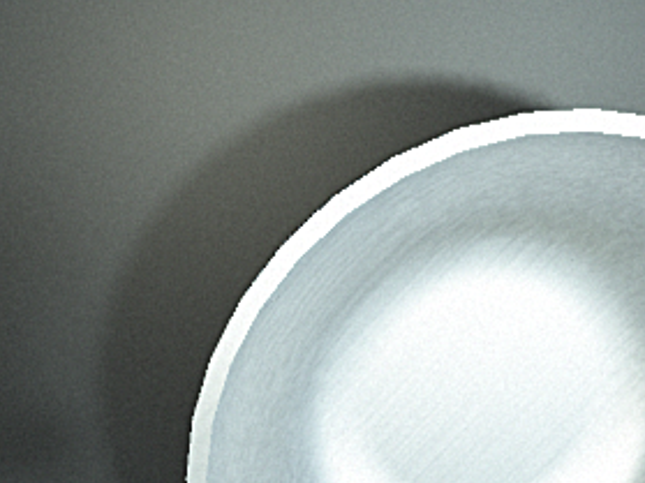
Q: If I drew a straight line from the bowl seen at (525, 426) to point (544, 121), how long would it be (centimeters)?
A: Best guess: 7.0 centimeters.
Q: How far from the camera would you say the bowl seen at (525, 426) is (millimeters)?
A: Somewhere near 179 millimeters.
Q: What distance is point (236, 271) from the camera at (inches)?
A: The depth is 6.5 inches.
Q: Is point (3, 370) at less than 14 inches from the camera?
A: Yes.
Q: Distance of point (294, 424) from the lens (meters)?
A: It's 0.167 meters away.
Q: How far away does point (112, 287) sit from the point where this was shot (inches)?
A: That's 6.4 inches.
